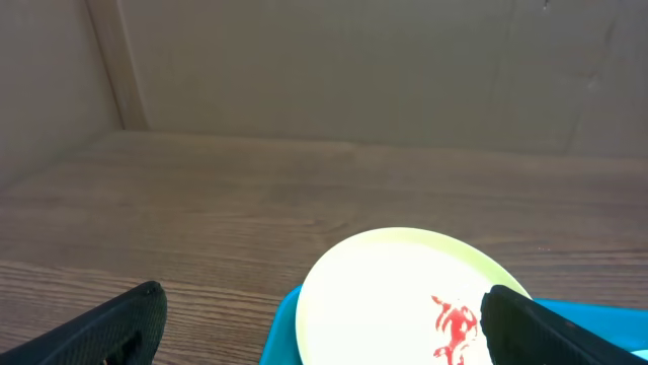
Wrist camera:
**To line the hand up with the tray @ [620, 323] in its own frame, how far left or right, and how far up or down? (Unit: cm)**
Move 24.3 centimeters to the right and 15.0 centimeters down.

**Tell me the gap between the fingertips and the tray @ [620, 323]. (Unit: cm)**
I'd put it at 31.0 centimeters.

